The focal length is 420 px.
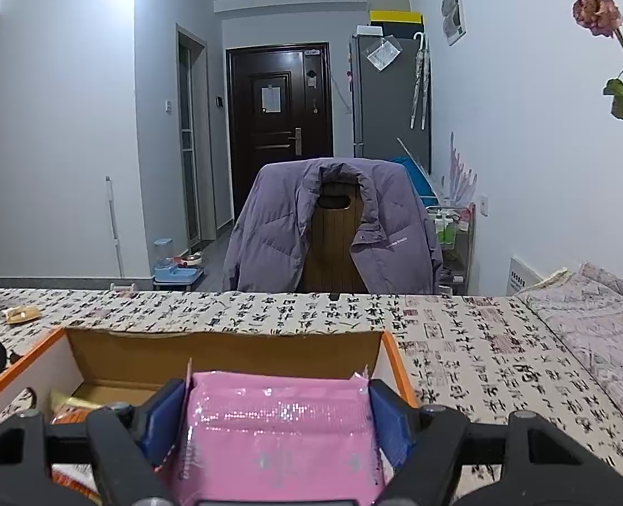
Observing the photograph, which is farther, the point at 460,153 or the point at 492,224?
the point at 460,153

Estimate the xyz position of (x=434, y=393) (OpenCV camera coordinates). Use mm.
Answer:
(124, 136, 384)

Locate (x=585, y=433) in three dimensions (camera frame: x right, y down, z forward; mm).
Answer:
(257, 156, 296)

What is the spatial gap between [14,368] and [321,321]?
0.38m

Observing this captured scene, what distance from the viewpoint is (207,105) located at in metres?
3.94

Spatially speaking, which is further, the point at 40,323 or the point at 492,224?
the point at 492,224

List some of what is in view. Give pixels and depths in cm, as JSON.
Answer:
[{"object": "pink foil packet", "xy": [276, 439], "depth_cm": 10.6}]

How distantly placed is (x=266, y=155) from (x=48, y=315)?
4.25 meters

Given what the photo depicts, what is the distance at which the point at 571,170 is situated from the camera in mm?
991

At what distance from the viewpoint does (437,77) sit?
2493 mm

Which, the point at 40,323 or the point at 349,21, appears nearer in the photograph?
the point at 40,323

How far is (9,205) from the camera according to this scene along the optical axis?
8.692ft

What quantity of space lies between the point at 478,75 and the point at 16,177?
3150 millimetres

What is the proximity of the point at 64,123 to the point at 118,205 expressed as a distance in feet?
2.48

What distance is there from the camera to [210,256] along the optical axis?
11.539ft

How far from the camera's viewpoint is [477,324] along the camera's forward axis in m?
0.53

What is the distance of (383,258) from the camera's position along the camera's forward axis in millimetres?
1126

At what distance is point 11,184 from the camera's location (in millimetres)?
2606
